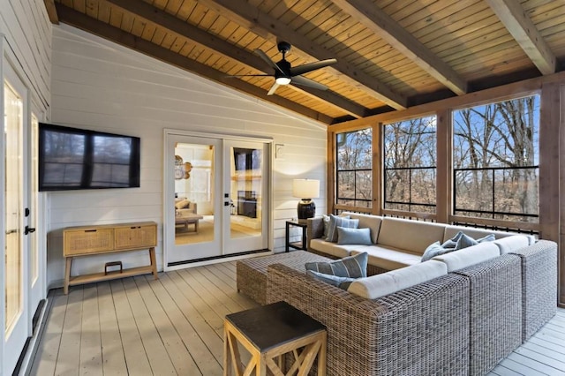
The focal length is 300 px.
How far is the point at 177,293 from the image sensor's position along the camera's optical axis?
363cm

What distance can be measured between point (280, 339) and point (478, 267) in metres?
1.54

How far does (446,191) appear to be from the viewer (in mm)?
4207

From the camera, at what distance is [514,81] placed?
140 inches

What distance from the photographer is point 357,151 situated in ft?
18.6

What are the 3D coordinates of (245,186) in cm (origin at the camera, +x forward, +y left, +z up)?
(531, 65, 2)

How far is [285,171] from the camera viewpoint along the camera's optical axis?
225 inches

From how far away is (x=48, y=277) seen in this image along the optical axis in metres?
3.67

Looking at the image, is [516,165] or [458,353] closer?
[458,353]

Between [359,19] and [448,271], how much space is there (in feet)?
7.84

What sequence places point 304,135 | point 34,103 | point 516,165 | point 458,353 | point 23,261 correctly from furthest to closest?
point 304,135 → point 516,165 → point 34,103 → point 23,261 → point 458,353

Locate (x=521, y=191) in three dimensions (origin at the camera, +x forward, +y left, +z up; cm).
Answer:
(359, -286, -5)

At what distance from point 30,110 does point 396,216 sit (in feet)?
15.8

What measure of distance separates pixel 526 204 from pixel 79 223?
554 centimetres

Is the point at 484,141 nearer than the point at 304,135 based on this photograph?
Yes

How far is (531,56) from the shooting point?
3055 millimetres

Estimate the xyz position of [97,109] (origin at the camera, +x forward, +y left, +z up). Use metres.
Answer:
(3.97, 2.46, 1.04)

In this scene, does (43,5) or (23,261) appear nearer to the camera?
(23,261)

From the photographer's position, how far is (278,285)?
210cm

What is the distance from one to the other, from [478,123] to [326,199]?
3.02m

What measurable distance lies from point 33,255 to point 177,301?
4.96 feet

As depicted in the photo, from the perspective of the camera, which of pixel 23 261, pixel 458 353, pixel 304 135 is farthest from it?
pixel 304 135

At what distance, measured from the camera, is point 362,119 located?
539 cm
